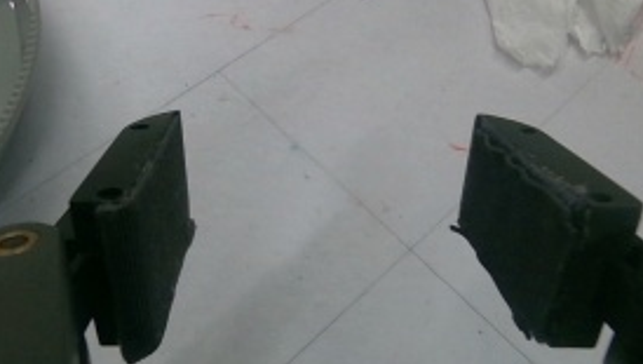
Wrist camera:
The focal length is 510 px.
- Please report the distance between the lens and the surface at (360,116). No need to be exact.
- 18 centimetres.
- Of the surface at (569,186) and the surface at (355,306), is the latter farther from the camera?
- Yes.
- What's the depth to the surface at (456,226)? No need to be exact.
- 16 centimetres.
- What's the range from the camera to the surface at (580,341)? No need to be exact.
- 9 centimetres.
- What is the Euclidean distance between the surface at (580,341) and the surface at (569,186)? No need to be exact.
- 3 centimetres.
